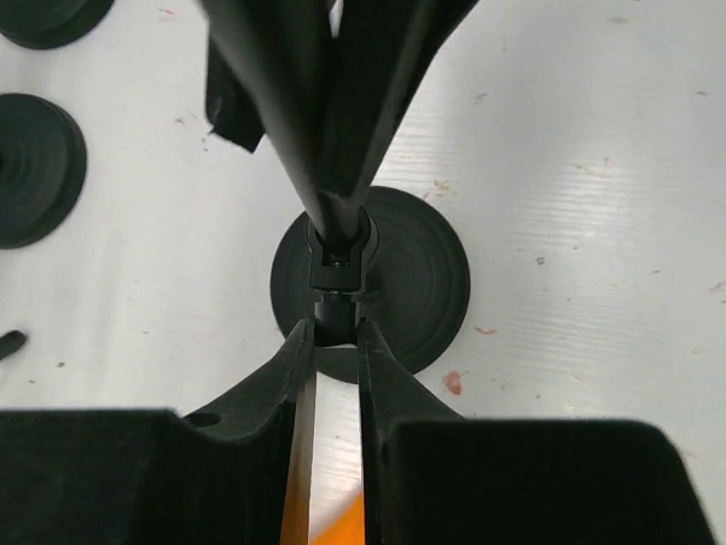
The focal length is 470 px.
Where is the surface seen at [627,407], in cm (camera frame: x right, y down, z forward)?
(14.4, 7.3, 25.5)

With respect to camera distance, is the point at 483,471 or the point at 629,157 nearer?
the point at 483,471

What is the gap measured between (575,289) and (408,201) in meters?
0.107

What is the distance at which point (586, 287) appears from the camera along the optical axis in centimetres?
26.7

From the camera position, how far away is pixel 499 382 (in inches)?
10.47

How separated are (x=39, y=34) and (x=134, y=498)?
409mm

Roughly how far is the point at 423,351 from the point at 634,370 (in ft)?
0.378

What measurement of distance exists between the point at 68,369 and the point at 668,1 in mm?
440

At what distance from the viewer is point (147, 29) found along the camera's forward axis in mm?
334

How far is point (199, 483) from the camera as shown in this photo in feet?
0.154

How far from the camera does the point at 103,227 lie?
0.316 m

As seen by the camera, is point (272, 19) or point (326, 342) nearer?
point (272, 19)

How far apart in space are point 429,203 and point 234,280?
0.130 metres

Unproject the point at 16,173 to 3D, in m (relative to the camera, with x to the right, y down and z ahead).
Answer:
(-0.232, -0.066, 0.312)

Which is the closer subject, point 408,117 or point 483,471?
point 483,471

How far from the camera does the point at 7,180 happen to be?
0.312 meters

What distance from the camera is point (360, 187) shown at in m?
0.070

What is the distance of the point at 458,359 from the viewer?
271 mm

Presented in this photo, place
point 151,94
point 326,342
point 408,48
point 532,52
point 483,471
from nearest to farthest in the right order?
point 483,471 → point 408,48 → point 326,342 → point 532,52 → point 151,94

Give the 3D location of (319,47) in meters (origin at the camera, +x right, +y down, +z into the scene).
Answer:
(-0.005, -0.024, 0.049)

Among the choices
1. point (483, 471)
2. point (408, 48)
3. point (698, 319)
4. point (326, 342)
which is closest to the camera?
point (483, 471)

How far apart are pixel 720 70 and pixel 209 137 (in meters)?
0.314

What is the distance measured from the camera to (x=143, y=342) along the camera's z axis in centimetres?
30.0
